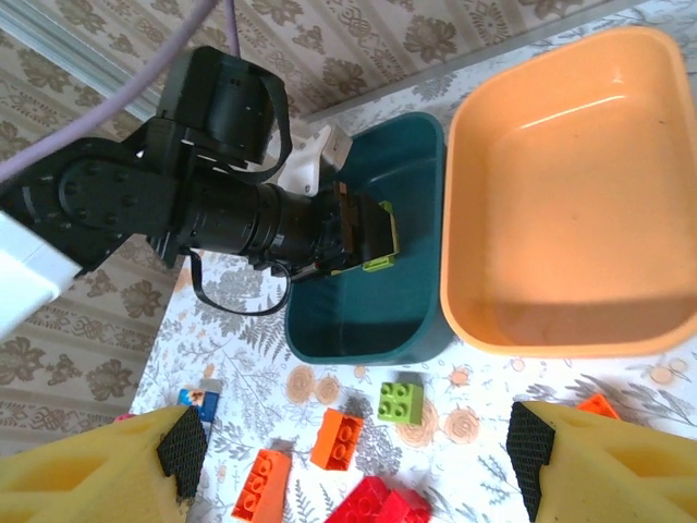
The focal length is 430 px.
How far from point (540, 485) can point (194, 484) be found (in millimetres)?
70

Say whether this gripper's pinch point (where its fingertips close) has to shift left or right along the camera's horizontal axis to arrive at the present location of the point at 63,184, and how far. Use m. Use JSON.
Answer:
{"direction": "left", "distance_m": 0.143}

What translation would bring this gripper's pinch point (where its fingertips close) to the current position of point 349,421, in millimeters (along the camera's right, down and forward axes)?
(-4, 108, 288)

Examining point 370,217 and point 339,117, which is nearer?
point 370,217

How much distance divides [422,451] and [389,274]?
6.63 inches

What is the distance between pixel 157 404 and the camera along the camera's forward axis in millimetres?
614

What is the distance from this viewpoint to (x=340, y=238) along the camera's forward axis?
1.025 feet

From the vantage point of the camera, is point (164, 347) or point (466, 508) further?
point (164, 347)

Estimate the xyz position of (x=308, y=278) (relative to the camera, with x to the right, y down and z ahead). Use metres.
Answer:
(-0.036, 0.015, 0.360)

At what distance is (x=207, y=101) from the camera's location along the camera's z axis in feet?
0.825

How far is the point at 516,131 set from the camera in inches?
15.52

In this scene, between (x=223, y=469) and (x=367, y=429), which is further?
(x=223, y=469)

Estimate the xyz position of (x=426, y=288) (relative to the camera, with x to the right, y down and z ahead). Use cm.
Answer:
(7.0, 2.5, 39.8)

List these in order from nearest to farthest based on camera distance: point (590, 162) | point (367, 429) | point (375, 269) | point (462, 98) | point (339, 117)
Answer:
point (590, 162), point (367, 429), point (375, 269), point (462, 98), point (339, 117)

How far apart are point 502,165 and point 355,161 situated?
0.535 feet

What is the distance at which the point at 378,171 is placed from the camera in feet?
1.612

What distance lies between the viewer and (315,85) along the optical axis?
638 mm

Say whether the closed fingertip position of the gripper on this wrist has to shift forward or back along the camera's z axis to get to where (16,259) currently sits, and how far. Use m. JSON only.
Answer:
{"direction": "forward", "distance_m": 0.113}

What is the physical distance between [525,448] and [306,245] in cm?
25.1

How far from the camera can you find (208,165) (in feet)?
0.898

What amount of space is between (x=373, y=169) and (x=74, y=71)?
1.745 feet

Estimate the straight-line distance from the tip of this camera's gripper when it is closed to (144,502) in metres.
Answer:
0.043

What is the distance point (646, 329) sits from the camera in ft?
0.910

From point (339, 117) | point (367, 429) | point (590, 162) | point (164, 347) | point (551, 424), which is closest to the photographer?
point (551, 424)

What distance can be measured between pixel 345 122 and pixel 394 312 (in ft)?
1.029

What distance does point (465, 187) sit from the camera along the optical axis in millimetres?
363

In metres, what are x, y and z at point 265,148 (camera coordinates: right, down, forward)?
(-0.057, -0.074, 0.281)
